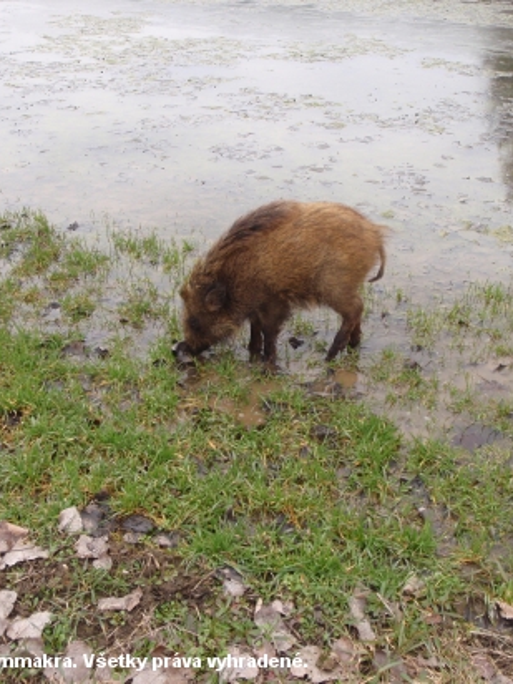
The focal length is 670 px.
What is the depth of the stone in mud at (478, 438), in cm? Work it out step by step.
Edges: (455, 444), (498, 429)
Actual size ≈ 26.1 cm
Apparent size = √((498 − 455)² + (444 − 429)²) = 46 px
Distance = focal length × actual size ÷ apparent size = 670 × 26.1 ÷ 46 = 380.2 cm
